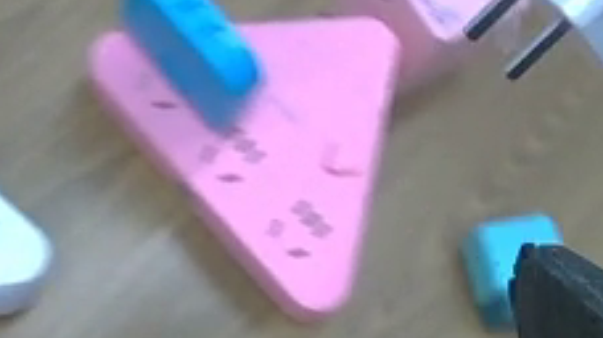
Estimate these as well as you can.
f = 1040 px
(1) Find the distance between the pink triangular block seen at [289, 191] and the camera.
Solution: 43.2 cm
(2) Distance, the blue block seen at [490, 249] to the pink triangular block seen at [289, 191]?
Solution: 9.8 cm
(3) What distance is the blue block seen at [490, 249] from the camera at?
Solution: 46.1 cm
